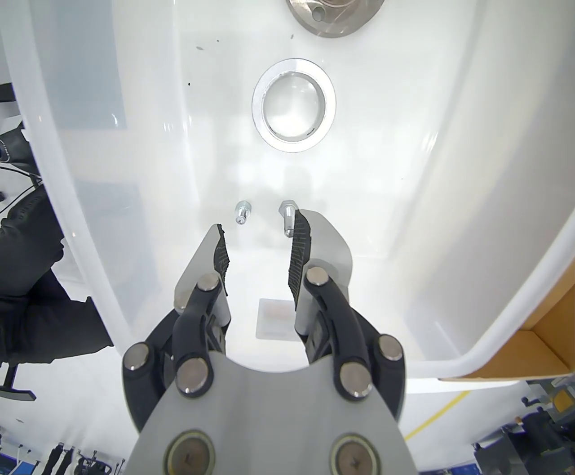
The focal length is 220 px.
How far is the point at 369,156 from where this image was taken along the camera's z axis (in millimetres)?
150

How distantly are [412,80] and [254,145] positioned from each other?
0.356 feet

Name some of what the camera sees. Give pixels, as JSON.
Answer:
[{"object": "ring", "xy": [294, 105]}]

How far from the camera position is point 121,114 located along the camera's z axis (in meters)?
0.14

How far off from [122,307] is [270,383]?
3.49 inches

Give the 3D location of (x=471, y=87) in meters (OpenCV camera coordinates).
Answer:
(0.127, -0.091, 0.127)

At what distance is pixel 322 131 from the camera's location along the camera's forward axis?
141mm

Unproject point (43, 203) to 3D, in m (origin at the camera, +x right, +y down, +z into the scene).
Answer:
(-0.647, -0.066, 0.573)

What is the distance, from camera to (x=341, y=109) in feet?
0.45

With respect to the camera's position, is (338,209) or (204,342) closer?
(204,342)

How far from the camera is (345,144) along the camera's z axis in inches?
5.78

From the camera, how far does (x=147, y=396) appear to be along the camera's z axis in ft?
0.19

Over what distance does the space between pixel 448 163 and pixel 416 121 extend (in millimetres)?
43

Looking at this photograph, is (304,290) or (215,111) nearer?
(304,290)

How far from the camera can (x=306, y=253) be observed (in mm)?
102

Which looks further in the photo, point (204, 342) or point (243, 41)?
point (243, 41)

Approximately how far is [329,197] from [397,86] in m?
0.08

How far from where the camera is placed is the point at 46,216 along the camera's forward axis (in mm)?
567
